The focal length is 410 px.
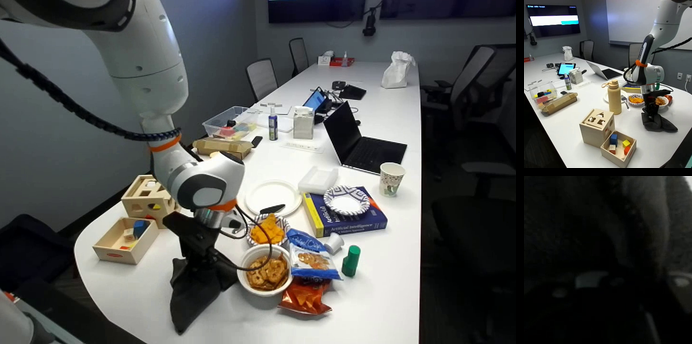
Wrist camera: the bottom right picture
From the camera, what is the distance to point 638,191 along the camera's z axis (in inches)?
4.46

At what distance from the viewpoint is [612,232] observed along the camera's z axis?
12.1 centimetres

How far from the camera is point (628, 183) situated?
0.111m

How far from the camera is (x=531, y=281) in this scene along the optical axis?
0.410 feet

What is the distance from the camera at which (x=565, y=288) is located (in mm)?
122

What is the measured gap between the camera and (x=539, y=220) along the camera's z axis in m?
0.122
